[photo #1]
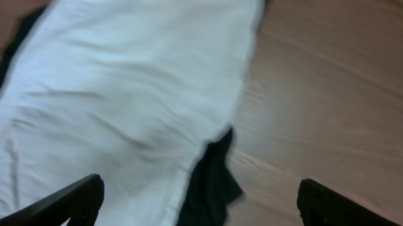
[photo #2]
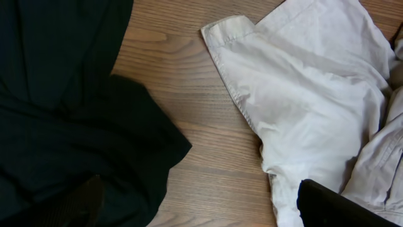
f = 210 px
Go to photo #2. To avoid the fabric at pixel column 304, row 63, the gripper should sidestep left.
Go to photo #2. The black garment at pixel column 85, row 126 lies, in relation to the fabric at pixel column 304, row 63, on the left side of it in the image.
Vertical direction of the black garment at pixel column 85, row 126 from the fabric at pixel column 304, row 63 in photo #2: down
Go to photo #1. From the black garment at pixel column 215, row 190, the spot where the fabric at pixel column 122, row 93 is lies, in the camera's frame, 5.0 in to the left, 5.8 in up and 1.8 in back.
